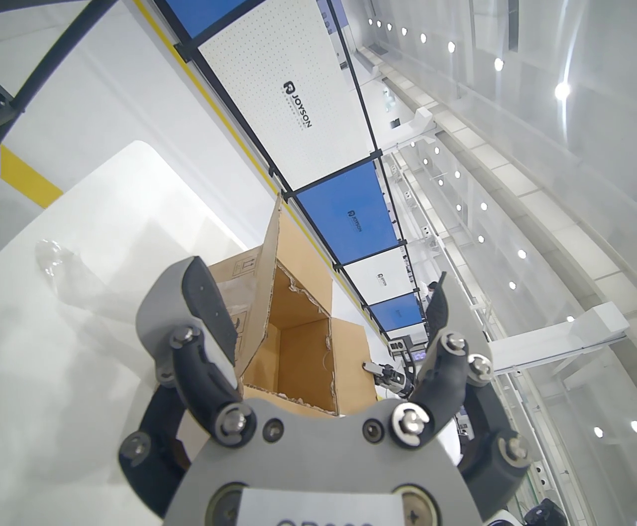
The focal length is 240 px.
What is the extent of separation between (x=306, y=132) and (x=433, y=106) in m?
6.454

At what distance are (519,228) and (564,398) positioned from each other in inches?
173.37

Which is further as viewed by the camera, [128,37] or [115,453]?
[128,37]

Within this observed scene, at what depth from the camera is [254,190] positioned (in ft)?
7.313

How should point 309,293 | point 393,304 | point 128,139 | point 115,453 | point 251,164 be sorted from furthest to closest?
point 393,304 → point 251,164 → point 128,139 → point 309,293 → point 115,453

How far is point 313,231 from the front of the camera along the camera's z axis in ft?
10.609

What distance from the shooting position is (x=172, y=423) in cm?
7.6

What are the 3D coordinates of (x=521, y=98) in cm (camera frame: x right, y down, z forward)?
(396.9, -332.3, 441.6)

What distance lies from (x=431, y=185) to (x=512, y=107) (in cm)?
294.5

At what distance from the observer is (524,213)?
5.202 meters

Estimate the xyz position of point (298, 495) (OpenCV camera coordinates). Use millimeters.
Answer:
(-5, 50, 48)

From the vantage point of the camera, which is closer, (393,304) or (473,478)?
(473,478)

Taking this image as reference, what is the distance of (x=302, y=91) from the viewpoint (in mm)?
2048

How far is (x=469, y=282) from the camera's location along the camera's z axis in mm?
6817

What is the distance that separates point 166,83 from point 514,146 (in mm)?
6549

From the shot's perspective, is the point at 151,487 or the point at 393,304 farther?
the point at 393,304

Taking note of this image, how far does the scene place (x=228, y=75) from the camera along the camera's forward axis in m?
1.952

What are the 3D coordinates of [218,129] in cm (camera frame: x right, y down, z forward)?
(-90.3, -115.6, 199.7)

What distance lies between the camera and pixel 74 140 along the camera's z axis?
92.0cm

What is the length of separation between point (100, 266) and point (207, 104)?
2.243 m

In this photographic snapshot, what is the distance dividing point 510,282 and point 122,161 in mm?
7791

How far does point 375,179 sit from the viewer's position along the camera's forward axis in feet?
8.831

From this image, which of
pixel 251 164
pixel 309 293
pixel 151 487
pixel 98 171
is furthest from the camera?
pixel 251 164
